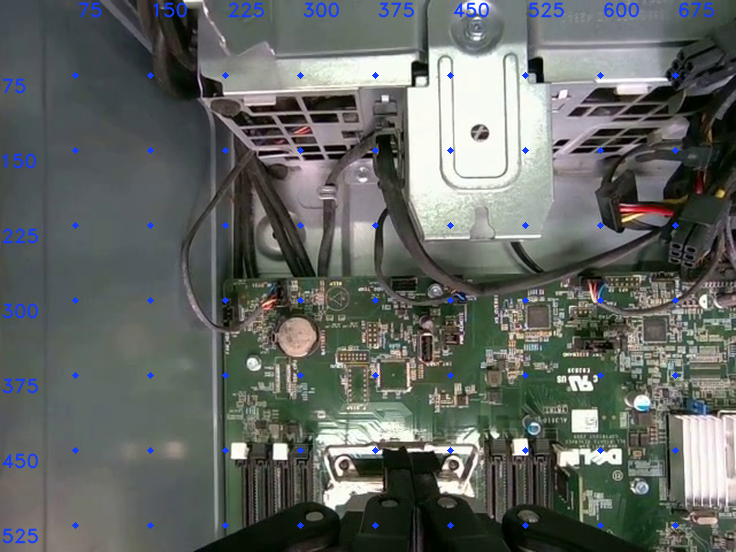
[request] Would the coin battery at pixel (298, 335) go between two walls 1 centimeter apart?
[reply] no
